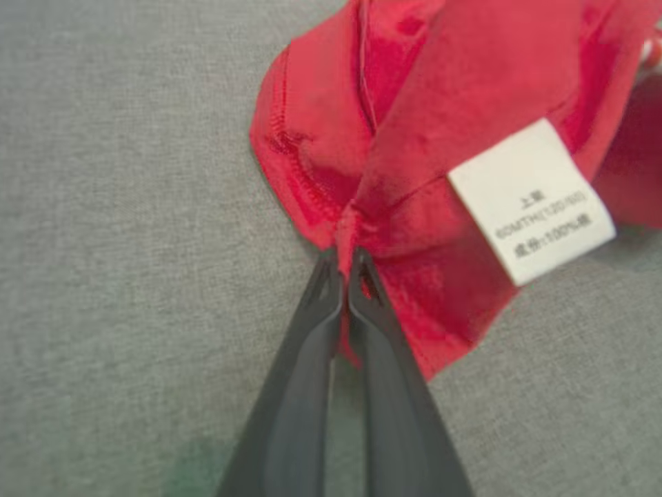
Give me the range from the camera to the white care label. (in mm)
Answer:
75 millimeters
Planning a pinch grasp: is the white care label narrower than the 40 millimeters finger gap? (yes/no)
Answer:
Yes
